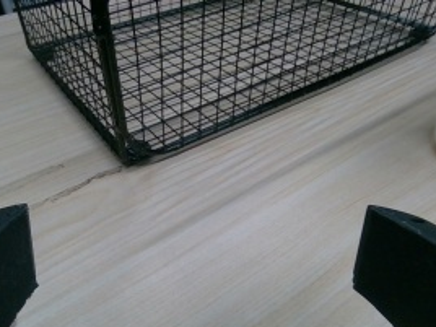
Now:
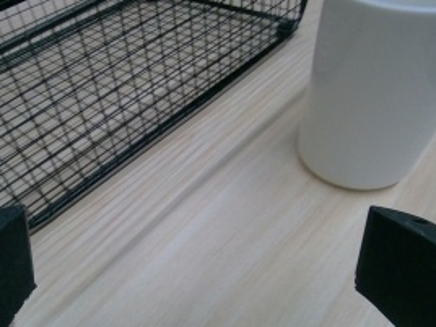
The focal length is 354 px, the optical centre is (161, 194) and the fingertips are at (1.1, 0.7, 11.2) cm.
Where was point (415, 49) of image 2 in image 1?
out of view
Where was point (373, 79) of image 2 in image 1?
out of view
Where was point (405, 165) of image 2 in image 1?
out of view
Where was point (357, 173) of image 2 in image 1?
out of view
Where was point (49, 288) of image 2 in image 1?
[169, 210]
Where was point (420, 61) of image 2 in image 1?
out of view
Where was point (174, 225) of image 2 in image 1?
[299, 179]
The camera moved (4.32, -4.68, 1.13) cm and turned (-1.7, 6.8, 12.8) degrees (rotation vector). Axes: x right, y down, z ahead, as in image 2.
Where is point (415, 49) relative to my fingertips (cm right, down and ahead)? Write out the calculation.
Match in image 1: out of view, so can't triangulate
Depth by eye ≈ 13.3 cm
Right of the camera ≈ 9.7 cm
Down from the camera ≈ -5.5 cm
From the fingertips = (right, down, depth) - fingertips = (9.7, -5.5, 13.3) - (1.1, 0.7, 11.2) = (8.6, -6.2, 2.1) cm
Between the fingers? no
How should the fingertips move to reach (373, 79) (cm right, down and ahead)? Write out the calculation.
Match in image 1: out of view, so can't triangulate
Depth by eye ≈ 14.8 cm
Right of the camera ≈ 9.0 cm
Down from the camera ≈ -4.9 cm
From the fingertips = (right, down, depth) - fingertips = (9.0, -4.9, 14.8) - (1.1, 0.7, 11.2) = (7.9, -5.6, 3.6) cm
Between the fingers? no
